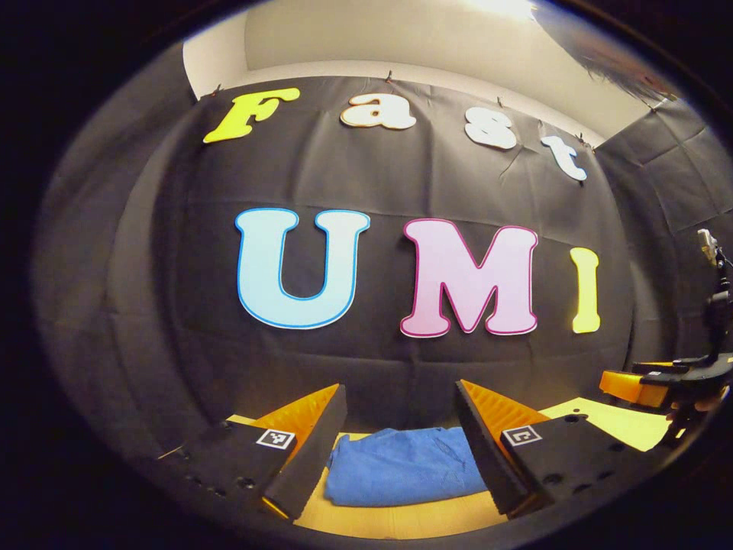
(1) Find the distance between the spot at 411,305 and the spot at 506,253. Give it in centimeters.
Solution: 28.0 cm
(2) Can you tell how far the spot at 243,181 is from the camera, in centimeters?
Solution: 55.7 cm
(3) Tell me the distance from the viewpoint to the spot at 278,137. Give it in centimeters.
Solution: 57.0 cm
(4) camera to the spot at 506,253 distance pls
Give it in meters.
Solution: 0.526 m
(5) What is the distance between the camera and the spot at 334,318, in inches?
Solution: 20.6 in
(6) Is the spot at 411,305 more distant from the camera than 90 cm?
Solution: no
